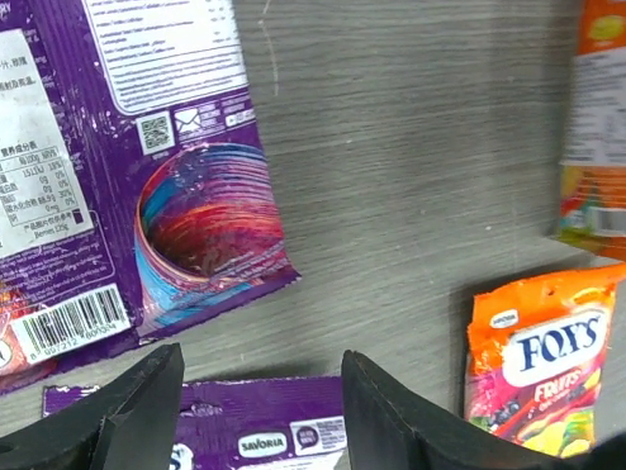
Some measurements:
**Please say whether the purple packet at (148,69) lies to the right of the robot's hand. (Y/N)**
N

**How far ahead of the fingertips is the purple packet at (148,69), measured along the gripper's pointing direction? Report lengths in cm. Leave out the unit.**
7.3

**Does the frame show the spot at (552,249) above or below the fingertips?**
above

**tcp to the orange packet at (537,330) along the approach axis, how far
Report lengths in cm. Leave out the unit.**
9.7

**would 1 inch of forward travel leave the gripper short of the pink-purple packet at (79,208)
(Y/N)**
Y

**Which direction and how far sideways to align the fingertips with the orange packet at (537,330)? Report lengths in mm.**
right 168

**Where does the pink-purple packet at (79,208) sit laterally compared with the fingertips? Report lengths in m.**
left 0.058

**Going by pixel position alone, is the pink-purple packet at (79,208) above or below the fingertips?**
above

